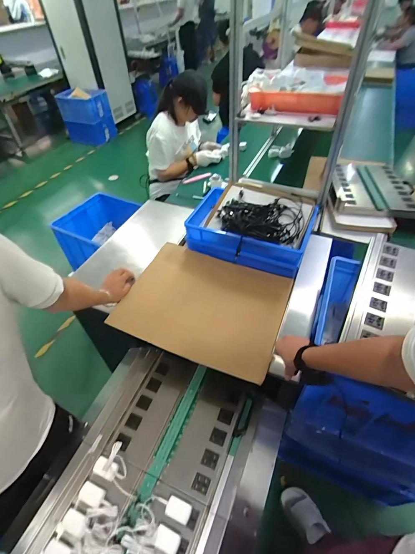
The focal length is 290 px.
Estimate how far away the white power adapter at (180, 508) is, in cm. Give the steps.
Edges: (166, 503), (190, 516)
Real size ≈ 6.7 cm
Size in pixels = √((190 − 166)² + (516 − 503)²) = 27 px
Distance = focal length × real size ÷ size in pixels = 290 × 6.7 ÷ 27 = 72.0 cm
